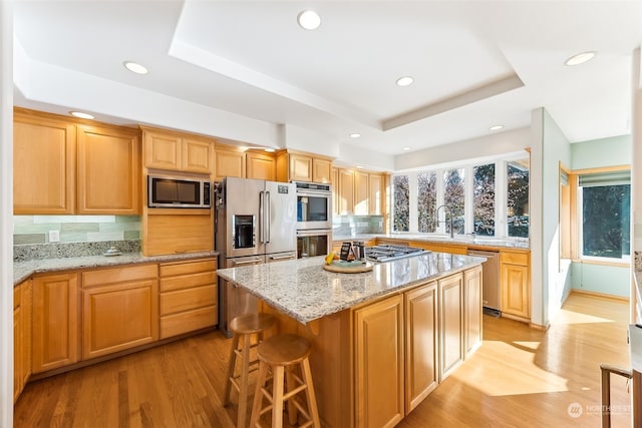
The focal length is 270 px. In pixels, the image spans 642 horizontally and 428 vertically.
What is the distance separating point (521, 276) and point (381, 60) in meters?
2.92

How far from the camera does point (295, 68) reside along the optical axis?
2.34m

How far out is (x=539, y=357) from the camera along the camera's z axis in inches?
94.3

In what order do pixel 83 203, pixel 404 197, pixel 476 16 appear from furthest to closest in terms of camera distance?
pixel 404 197, pixel 83 203, pixel 476 16

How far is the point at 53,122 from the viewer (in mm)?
2385

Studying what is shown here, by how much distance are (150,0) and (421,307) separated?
2.42 meters

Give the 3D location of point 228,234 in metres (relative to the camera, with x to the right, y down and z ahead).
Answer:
(-1.02, 0.22, 2.94)

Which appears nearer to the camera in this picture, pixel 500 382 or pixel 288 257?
pixel 500 382

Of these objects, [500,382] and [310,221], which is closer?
[500,382]

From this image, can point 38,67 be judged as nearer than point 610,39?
No

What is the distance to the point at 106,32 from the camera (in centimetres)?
175

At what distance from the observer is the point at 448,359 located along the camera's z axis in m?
2.02

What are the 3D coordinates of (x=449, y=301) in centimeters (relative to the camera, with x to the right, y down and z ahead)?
(98, 66, 202)

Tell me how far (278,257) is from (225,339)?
105 centimetres

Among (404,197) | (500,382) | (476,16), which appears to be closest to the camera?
(476,16)

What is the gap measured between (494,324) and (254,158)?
359 centimetres

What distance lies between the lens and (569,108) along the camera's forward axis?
288 centimetres

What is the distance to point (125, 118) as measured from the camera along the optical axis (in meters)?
2.48

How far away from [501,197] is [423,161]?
1.33m

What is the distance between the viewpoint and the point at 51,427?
5.46ft

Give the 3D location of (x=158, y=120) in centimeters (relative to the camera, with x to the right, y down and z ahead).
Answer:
(-161, -93, 265)

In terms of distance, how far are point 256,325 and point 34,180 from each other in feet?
7.79

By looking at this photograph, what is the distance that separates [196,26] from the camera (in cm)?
182
